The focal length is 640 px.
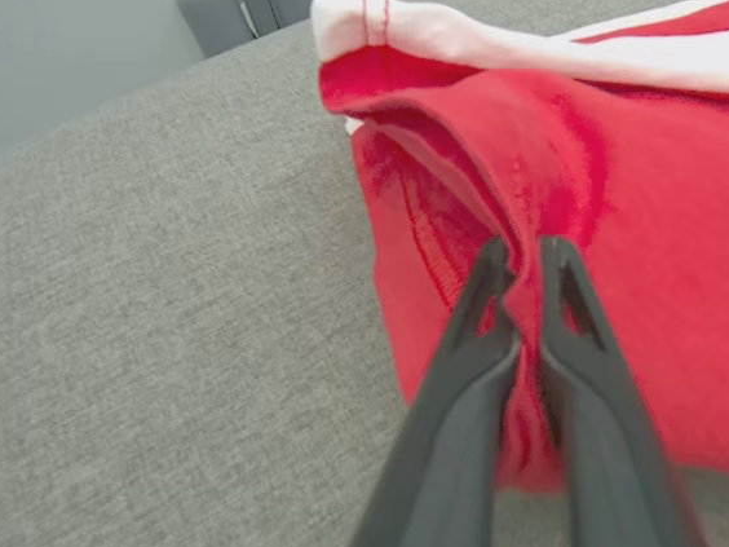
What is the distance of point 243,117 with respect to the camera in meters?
0.232

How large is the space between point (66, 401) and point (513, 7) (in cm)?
20.0

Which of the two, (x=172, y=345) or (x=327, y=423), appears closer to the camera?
(x=327, y=423)

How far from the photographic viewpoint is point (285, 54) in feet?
0.815

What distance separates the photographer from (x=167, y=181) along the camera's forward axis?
0.724 feet

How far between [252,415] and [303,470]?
0.020 metres

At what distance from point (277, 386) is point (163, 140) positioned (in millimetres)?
111

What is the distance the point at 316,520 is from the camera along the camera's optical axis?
146mm

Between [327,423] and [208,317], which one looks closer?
[327,423]

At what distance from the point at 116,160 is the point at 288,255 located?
83 mm

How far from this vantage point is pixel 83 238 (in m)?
0.213

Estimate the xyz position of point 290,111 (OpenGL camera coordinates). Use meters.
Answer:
(-0.026, 0.057, -0.228)

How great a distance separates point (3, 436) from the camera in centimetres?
17.7

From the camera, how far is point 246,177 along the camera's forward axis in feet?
0.698

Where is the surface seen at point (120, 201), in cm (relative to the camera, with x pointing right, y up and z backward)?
(-7.6, 2.4, -22.0)

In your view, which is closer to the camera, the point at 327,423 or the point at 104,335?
the point at 327,423

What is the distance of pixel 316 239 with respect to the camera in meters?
0.191

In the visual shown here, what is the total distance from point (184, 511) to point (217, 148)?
0.118 m

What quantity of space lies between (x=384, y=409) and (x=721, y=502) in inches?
3.10

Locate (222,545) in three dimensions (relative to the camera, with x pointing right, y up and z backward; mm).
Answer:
(-29, -58, -149)

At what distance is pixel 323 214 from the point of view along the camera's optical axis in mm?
196
